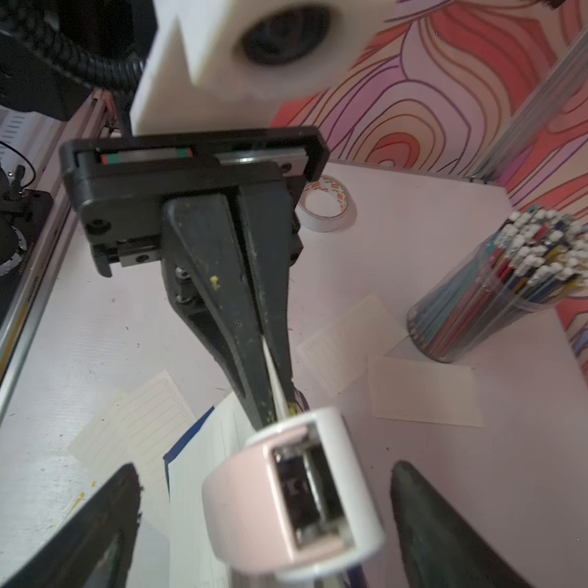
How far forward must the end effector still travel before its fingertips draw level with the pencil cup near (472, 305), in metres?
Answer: 0.246
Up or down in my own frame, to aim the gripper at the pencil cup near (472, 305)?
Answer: down
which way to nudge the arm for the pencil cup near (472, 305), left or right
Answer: right
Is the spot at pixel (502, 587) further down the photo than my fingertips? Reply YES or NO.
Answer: YES
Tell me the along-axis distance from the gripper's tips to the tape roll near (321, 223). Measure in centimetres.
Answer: 42.2
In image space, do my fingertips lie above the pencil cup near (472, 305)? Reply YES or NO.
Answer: NO
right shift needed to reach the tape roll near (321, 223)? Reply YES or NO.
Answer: YES
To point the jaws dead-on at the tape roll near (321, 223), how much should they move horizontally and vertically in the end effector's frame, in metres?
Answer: right: 0.075 / down: 0.045
